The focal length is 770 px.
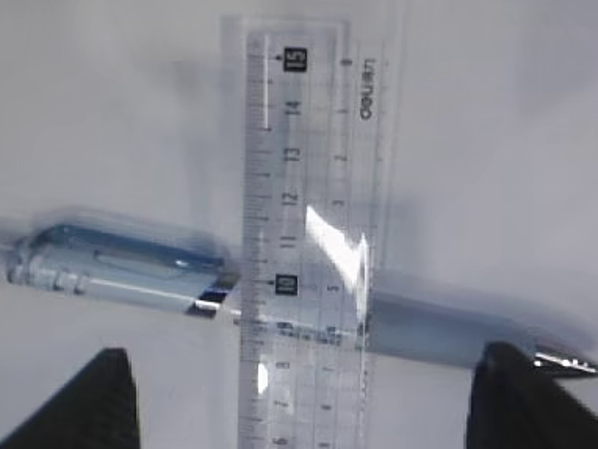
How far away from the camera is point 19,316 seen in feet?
0.632

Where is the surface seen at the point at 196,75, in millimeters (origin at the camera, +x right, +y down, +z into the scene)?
(-24, -34, 177)

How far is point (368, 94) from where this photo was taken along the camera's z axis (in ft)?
0.538

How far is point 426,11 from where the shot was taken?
170 mm

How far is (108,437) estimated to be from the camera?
10.4 centimetres

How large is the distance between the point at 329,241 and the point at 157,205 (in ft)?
0.141

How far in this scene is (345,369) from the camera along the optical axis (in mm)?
184

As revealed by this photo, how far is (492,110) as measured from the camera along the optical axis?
0.174 m

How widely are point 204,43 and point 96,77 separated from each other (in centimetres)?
2.7

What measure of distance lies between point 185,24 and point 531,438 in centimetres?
12.2

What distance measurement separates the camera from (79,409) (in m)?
0.097

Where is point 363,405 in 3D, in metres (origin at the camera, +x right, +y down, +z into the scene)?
(0.016, 0.044, 0.188)

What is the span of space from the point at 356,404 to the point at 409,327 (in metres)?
0.024

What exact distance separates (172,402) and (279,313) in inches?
1.51

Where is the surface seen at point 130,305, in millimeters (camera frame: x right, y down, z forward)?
(-41, 20, 190)

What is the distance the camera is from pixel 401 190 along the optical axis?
0.588 ft

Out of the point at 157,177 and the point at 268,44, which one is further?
the point at 157,177

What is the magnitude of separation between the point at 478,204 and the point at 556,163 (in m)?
0.020

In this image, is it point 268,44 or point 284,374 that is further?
point 284,374

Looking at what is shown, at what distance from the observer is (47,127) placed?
7.19 inches
